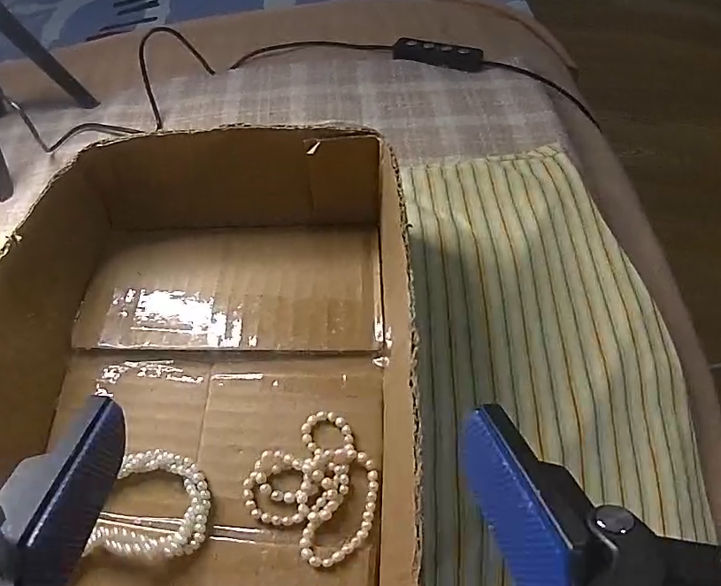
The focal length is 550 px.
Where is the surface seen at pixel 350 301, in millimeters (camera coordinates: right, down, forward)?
(-5, 4, 258)

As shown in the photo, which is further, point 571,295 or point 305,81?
point 305,81

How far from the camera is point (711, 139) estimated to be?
0.865 metres

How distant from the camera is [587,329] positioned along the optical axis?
0.805 feet

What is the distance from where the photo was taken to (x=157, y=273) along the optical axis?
273 mm

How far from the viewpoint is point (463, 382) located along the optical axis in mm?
235

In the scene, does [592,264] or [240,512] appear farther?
[592,264]

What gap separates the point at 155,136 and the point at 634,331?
0.253 metres

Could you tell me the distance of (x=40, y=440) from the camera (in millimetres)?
216

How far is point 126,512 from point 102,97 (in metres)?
0.340

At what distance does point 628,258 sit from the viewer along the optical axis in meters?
0.265

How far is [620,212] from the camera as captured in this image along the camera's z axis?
31.4cm

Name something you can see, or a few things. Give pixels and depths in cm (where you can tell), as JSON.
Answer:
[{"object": "open cardboard box", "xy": [397, 262], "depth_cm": 21.4}, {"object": "thin pearl strand", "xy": [313, 488]}, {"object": "thick braided pearl necklace", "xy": [142, 528]}]

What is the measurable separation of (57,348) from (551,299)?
9.62 inches

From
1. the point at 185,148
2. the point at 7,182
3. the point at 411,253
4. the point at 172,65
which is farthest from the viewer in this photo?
the point at 172,65

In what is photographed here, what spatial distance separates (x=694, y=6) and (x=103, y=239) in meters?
1.649

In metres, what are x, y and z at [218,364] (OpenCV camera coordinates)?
(-0.065, 0.033, 0.243)

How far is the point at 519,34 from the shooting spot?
1.397 ft
